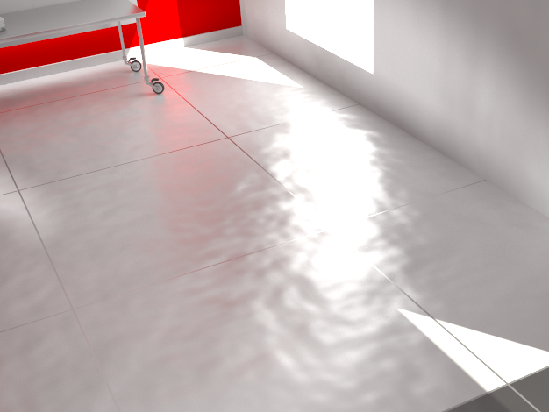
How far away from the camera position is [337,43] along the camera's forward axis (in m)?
6.41

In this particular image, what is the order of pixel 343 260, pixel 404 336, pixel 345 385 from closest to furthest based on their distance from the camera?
pixel 345 385, pixel 404 336, pixel 343 260

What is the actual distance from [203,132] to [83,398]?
2.79 metres

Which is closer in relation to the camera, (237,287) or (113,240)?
(237,287)

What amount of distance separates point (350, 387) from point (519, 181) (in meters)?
1.92

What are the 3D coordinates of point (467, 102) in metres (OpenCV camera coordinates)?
(1.19, -0.64, 4.81)

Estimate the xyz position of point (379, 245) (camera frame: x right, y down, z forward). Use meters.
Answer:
(0.57, 0.22, 4.26)

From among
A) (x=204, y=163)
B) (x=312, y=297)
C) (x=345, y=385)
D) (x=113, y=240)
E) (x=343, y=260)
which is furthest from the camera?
(x=204, y=163)

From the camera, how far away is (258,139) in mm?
5581

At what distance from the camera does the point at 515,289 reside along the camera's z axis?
12.6ft

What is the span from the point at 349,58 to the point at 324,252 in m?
2.34

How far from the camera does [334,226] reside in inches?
176

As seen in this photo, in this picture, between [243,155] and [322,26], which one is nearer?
[243,155]

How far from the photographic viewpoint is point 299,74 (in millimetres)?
6711

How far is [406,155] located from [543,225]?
3.81 feet

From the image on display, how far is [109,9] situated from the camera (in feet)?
20.7

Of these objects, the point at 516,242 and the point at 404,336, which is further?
the point at 516,242

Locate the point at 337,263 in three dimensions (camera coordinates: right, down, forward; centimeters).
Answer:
(33, 31, 414)

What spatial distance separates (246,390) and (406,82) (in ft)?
9.25

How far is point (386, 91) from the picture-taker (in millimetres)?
5638

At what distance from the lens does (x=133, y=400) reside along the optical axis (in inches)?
130

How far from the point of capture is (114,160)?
17.8 feet

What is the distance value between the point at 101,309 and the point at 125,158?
1775 millimetres
